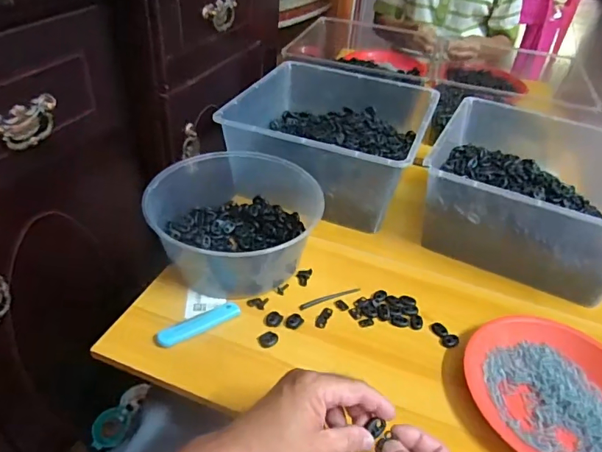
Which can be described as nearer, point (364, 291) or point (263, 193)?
point (364, 291)

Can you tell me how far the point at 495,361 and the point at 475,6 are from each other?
3.963ft

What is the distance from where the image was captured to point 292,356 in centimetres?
53.6

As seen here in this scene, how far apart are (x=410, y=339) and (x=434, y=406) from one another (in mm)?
87

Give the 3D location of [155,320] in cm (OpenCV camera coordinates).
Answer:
(-17.7, 11.5, 56.9)

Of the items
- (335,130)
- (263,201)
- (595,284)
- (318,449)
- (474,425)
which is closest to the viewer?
(318,449)

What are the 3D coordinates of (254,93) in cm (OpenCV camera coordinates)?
(-7.9, -22.6, 79.3)

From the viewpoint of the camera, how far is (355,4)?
6.146 ft

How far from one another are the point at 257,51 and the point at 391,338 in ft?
1.942

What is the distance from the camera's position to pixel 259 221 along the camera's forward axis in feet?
2.279

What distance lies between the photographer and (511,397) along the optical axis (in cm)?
50.6

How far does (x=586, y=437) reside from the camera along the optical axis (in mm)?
475

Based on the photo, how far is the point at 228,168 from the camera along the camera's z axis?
2.457ft

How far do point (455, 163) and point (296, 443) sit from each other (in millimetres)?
537

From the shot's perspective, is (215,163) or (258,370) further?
(215,163)

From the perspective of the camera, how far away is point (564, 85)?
3.876 ft

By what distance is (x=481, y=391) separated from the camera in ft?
1.648

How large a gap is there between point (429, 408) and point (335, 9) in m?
1.593

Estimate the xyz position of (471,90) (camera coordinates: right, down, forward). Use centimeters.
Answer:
(40.8, -32.3, 111.7)

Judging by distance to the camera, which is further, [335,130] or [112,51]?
[335,130]

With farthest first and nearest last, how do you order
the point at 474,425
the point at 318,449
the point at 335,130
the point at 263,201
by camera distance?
the point at 335,130 > the point at 263,201 > the point at 474,425 > the point at 318,449

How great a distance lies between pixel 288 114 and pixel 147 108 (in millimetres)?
323

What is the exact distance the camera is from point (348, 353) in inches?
21.67
